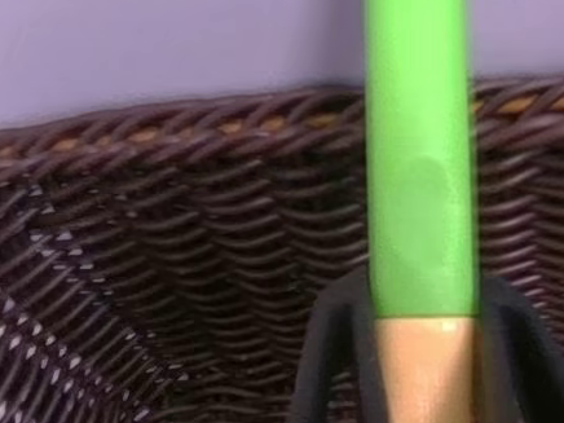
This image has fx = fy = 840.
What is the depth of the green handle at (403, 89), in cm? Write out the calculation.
Physical span ≈ 1.4 cm
Edge pixels: (366, 91), (467, 87)
Span in pixels = √((467 − 366)² + (91 − 87)²) = 101 px
Depth = focal length × physical span ÷ span in pixels = 840 × 1.4 ÷ 101 = 11.6 cm
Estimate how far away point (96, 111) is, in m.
0.205
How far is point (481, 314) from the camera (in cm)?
11.6
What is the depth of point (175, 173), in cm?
19.2
